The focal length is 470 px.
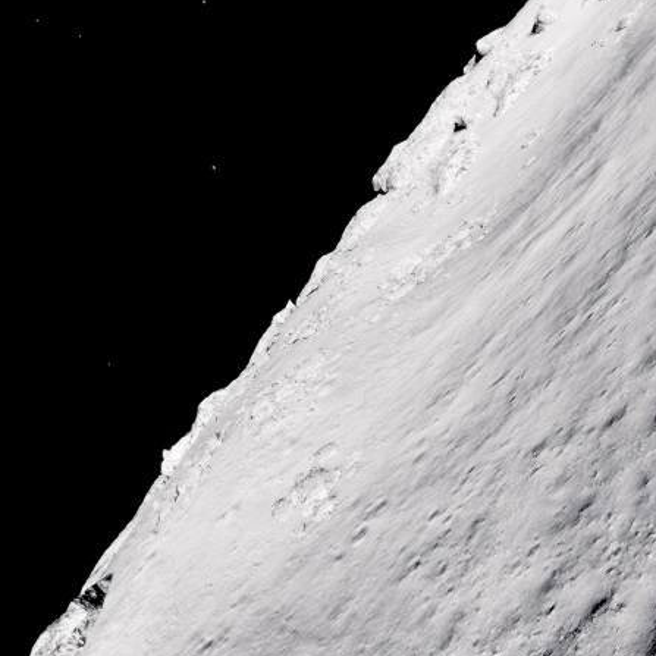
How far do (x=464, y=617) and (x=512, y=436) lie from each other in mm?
4977

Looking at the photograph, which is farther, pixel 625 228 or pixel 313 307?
pixel 313 307

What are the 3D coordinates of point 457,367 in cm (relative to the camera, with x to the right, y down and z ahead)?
(541, 167, 2004)

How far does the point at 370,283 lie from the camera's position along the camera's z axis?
4172cm

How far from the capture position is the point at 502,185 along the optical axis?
4064 cm

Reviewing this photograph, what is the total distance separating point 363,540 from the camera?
15.3m

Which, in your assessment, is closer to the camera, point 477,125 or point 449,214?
point 449,214

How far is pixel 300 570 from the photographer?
55.8 feet

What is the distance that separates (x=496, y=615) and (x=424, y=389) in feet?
40.5

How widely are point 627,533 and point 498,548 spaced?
2.93 meters

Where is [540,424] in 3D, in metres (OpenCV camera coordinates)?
(5.42, 2.48, 12.25)

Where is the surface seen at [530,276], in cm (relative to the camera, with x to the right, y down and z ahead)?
(865, -220, 2058)

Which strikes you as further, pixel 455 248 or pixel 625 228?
pixel 455 248

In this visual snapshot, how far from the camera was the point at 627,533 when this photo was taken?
790 cm

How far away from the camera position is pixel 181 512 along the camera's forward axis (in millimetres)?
31026

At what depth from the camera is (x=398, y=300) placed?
33028mm

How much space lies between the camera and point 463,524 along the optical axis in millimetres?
11795

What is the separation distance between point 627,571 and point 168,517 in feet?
104

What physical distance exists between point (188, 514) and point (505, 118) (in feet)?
179

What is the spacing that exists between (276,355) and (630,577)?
37.1 m

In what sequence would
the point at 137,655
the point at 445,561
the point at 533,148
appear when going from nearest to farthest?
the point at 445,561
the point at 137,655
the point at 533,148

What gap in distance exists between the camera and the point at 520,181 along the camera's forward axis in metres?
37.2

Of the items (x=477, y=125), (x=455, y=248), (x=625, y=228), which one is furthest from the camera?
(x=477, y=125)
